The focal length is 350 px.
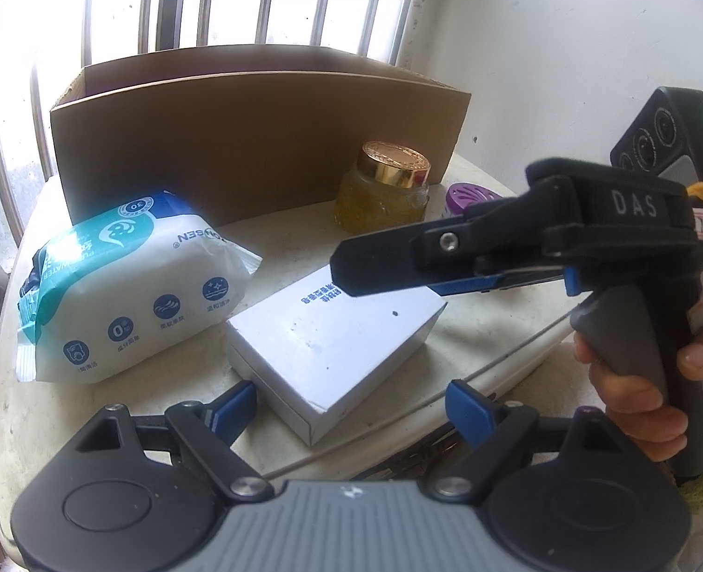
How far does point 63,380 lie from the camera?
0.13 m

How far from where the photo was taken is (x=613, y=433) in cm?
6.9

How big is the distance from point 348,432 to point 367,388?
25mm

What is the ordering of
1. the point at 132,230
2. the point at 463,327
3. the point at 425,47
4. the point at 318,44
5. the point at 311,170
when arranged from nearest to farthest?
the point at 132,230 → the point at 463,327 → the point at 311,170 → the point at 318,44 → the point at 425,47

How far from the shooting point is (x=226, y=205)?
0.26 meters

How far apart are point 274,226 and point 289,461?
19.2cm

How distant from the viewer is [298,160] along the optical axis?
276mm

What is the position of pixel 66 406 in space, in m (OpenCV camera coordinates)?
(-0.155, 0.063, 0.133)

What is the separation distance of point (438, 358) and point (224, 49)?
49.6 cm

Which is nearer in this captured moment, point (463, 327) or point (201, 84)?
point (201, 84)

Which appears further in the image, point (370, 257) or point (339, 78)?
point (339, 78)

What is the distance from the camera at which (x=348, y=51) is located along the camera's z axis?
0.72m

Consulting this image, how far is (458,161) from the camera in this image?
1.657 feet

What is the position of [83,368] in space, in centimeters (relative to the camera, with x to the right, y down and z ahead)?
(-13.5, 3.9, 13.3)

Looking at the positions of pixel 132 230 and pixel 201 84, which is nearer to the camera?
pixel 132 230

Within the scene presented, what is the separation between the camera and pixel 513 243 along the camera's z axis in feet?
0.27

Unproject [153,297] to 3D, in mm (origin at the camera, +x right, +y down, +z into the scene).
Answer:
(-97, 5, 152)

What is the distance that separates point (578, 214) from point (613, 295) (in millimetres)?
92

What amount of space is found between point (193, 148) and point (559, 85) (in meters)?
0.73

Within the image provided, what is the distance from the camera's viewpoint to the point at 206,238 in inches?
6.41

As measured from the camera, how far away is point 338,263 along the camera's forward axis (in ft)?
0.37

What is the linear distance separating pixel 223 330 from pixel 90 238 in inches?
3.75

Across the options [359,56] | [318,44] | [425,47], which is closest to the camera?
[359,56]
